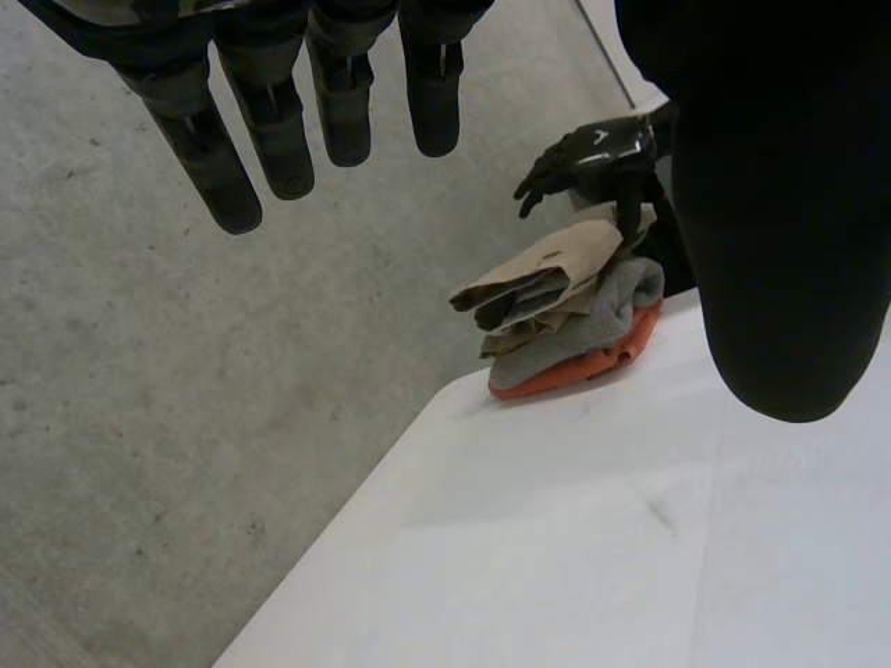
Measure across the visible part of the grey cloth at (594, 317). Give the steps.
Physical span ≈ 23.2 cm
Edge pixels: (513, 386), (657, 264)
Span in the image = √((657 − 513)² + (386 − 264)²) = 189 px
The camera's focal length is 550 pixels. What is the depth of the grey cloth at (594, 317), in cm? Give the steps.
Distance = focal length × physical span ÷ span in the image = 550 × 23.2 ÷ 189 = 67.5 cm
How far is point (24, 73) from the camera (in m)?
0.669
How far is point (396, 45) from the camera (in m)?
1.281
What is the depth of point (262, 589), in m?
0.681
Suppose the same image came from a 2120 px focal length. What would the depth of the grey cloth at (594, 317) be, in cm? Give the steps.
Distance = focal length × physical span ÷ span in the image = 2120 × 23.2 ÷ 189 = 260.2 cm
